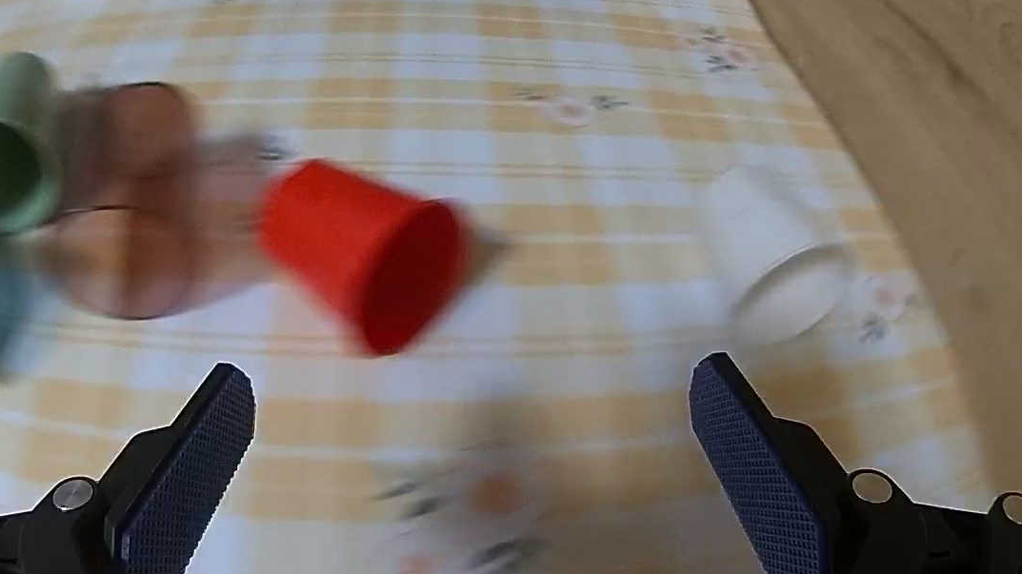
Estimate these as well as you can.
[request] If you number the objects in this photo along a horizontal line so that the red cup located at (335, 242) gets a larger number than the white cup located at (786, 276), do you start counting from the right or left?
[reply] right
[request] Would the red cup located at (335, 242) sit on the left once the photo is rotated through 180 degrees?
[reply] no
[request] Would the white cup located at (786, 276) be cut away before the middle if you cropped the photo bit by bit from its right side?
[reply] yes
